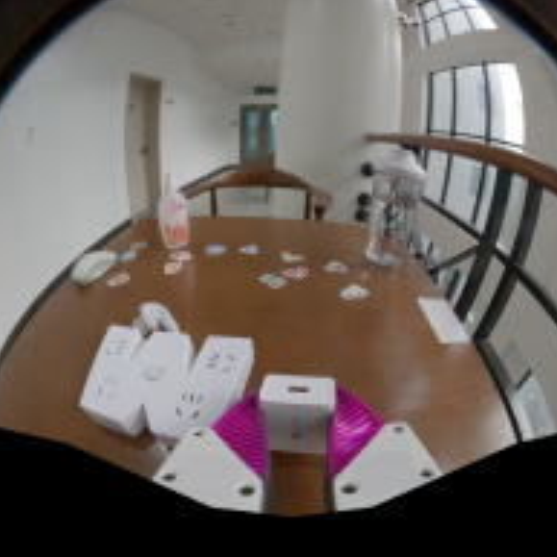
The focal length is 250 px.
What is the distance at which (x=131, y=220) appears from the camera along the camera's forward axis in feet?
9.047

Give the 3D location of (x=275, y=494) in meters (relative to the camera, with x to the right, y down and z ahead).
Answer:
(-0.005, 0.155, 0.130)

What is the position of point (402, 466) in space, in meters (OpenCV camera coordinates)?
(0.042, 0.065, 0.061)

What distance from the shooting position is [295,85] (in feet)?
3.876

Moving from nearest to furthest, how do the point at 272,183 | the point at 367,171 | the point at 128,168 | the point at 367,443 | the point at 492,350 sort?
1. the point at 367,443
2. the point at 492,350
3. the point at 272,183
4. the point at 367,171
5. the point at 128,168

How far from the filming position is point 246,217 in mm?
618

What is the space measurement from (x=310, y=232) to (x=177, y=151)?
4188mm

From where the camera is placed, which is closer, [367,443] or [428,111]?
[367,443]

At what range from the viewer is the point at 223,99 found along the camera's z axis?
16.778 feet

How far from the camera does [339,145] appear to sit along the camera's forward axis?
1250mm

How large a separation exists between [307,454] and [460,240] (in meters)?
4.050

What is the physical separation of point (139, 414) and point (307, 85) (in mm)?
1609

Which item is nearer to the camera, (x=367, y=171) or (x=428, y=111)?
(x=367, y=171)

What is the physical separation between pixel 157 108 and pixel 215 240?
3.659 m

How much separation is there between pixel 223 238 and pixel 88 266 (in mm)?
281

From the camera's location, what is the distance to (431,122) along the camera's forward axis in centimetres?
437.0

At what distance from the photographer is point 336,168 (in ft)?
4.320

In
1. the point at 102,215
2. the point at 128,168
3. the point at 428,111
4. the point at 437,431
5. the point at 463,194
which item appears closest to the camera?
the point at 437,431

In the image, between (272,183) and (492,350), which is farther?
(272,183)

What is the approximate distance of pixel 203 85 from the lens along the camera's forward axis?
152.74 inches

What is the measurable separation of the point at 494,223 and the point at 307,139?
3.927 feet

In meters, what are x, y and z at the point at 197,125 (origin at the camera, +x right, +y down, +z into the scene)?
(-1.655, -3.073, 4.194)

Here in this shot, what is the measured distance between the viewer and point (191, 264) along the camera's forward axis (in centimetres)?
41.3
